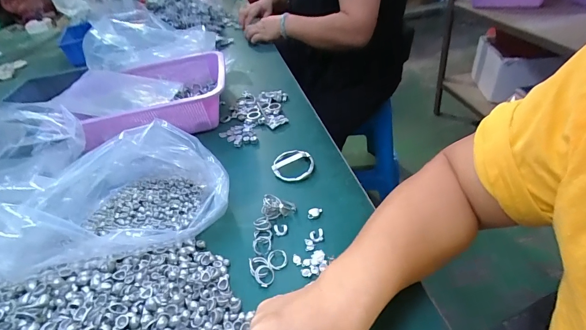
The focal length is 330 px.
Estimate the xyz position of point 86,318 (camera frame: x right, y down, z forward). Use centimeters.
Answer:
(-17.7, 13.2, 28.0)

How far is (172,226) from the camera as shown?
39.2 cm

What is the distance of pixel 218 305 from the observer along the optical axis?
0.317 meters

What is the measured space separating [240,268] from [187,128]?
0.308 meters

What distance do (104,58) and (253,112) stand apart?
35.1cm

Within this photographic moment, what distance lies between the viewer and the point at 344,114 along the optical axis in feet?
2.901

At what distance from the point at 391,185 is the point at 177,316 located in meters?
1.074

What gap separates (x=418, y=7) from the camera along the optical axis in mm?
1615

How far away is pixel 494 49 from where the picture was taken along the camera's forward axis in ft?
3.906

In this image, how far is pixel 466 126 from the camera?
1.503 metres

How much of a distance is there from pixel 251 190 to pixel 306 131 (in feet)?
0.476

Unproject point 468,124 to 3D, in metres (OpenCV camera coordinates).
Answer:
(0.807, -0.186, 1.502)

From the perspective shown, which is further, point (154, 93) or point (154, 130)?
point (154, 93)

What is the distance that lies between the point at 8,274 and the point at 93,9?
49.04 inches

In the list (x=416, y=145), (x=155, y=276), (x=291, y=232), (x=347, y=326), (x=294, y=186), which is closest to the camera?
(x=347, y=326)

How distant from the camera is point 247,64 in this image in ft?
2.514

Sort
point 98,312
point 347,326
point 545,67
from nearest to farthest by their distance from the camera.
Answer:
1. point 347,326
2. point 98,312
3. point 545,67

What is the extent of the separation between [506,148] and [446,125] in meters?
1.367

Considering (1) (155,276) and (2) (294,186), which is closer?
(1) (155,276)

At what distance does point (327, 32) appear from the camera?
0.739 metres

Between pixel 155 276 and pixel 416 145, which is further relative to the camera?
pixel 416 145

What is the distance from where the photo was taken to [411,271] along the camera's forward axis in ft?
0.915

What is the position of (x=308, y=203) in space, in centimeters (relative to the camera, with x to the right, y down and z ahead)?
(2.0, 4.9, 40.9)
